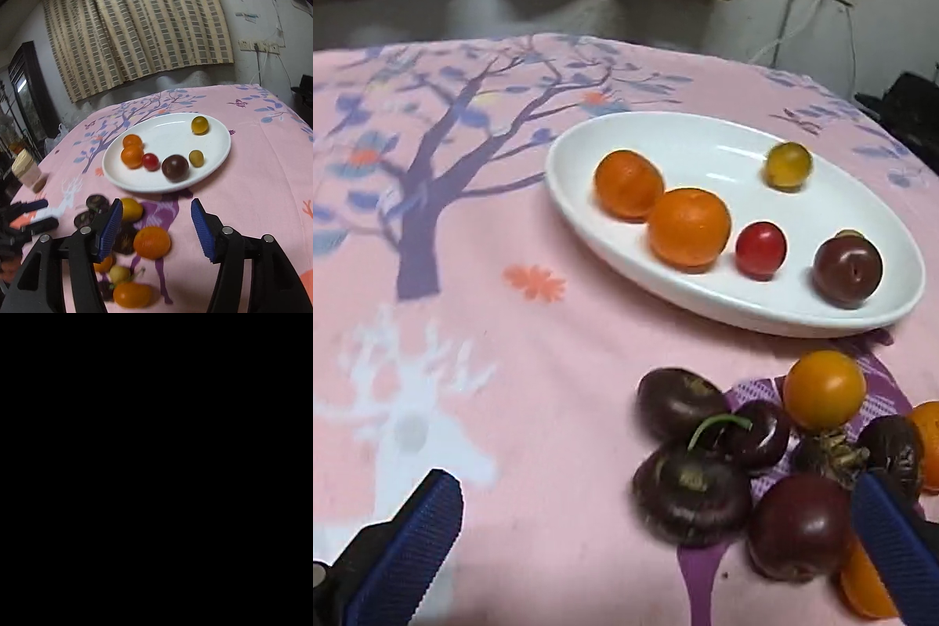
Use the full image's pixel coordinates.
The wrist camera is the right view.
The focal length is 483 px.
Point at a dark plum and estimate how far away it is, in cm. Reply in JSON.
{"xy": [847, 270], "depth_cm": 24.9}
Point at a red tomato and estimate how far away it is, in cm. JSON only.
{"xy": [759, 250], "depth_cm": 25.5}
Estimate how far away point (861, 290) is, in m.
0.253
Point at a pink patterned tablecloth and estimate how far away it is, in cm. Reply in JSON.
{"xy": [349, 297], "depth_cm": 20.2}
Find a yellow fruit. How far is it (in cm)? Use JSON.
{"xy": [789, 165], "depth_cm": 34.9}
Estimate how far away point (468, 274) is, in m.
0.229
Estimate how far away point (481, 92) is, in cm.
39.5
